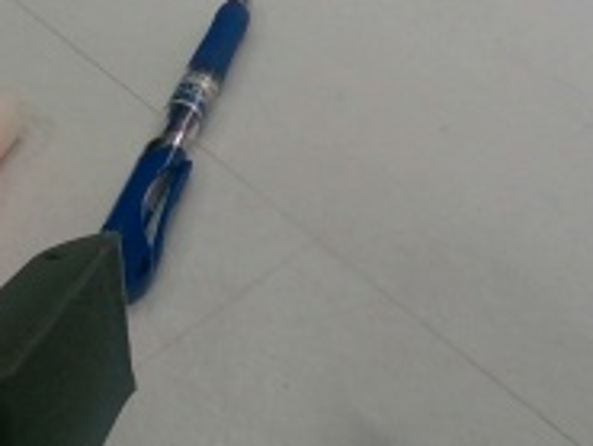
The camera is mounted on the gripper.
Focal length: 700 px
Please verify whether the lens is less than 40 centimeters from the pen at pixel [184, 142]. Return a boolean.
True
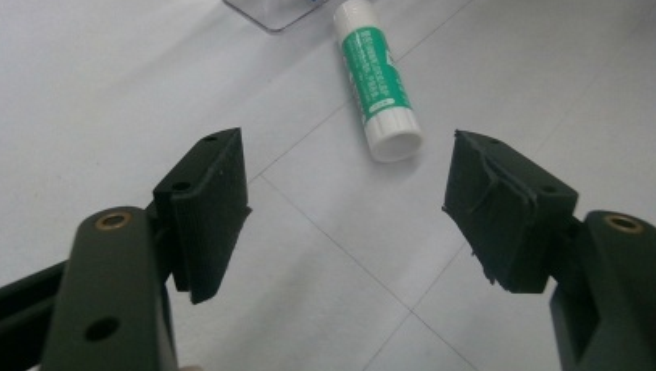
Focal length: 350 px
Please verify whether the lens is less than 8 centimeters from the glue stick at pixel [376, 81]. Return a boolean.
False
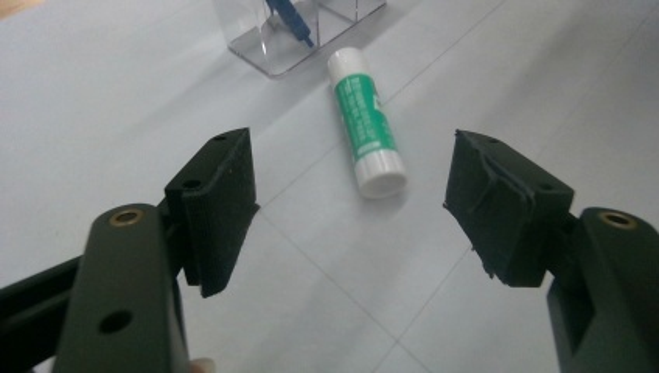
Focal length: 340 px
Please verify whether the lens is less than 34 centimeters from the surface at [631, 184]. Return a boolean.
True
